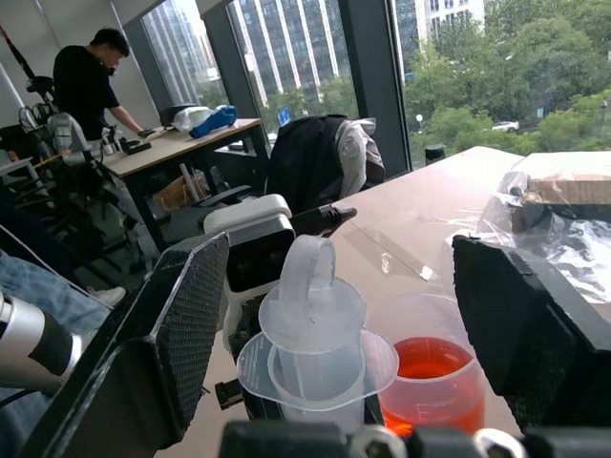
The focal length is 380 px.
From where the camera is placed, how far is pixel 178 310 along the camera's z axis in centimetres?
6.8

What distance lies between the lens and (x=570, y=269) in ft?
1.241

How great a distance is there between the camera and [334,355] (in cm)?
12.7

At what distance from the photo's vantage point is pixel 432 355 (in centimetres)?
30.8

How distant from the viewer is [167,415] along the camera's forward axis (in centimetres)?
6.7

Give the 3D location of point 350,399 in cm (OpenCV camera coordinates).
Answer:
(1.7, 5.7, 12.9)

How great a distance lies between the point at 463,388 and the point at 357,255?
0.336 m

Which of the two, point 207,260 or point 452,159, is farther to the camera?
point 452,159

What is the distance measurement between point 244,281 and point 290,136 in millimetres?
1001

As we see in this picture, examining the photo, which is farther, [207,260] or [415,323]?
[415,323]

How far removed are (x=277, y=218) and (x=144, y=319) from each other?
5.41 inches

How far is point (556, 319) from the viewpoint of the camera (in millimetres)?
64

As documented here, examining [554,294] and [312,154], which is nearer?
[554,294]

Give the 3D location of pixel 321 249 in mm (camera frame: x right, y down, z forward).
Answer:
(6, 6, 123)

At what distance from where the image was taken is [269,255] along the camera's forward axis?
200 mm

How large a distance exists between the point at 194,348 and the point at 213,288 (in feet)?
0.055

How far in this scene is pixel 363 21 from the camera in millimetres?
1288

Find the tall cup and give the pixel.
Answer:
(428, 375)
